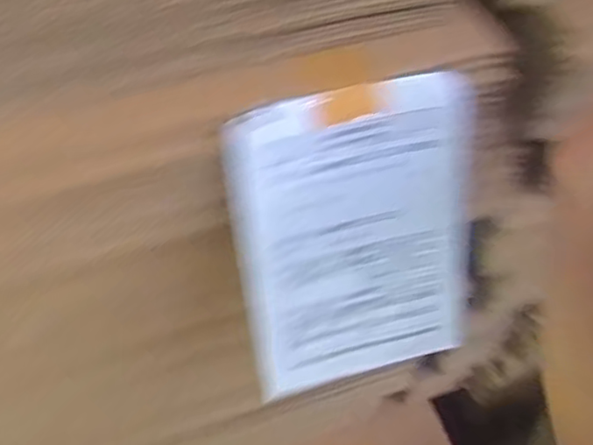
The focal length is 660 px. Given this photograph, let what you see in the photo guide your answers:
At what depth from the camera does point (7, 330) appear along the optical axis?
0.428 metres

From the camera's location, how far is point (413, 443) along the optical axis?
3.376 feet

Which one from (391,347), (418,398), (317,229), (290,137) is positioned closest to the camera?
(290,137)

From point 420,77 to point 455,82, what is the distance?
0.082 ft

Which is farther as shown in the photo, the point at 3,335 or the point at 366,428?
the point at 366,428

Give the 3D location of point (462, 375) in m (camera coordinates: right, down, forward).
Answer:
(0.252, 0.233, 1.001)

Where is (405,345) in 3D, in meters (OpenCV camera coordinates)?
(0.080, 0.091, 0.485)

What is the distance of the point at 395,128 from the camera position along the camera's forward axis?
40.8 centimetres

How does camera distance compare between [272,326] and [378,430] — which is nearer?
[272,326]

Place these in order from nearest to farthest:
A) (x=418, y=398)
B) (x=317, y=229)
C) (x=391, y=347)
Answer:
1. (x=317, y=229)
2. (x=391, y=347)
3. (x=418, y=398)

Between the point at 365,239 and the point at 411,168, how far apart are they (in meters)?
0.055

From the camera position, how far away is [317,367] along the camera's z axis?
465 mm

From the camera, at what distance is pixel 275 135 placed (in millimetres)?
377

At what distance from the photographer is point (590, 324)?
43.8cm

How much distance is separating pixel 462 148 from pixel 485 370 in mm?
684

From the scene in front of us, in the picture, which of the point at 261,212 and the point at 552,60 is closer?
the point at 261,212

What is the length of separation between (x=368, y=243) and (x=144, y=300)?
164 millimetres

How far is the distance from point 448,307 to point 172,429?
326mm

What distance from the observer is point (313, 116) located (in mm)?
382

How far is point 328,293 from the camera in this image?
0.447 meters

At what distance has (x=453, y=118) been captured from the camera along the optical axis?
41.8 centimetres

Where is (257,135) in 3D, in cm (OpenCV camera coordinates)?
(-2.2, -5.0, 37.3)

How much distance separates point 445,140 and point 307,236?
10.8 centimetres
